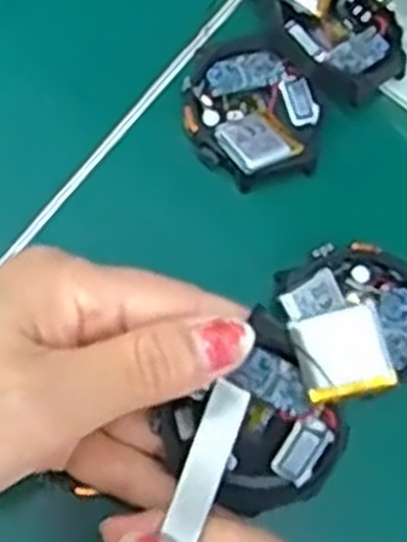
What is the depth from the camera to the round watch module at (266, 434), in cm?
24.3
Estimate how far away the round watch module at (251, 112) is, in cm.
31.6
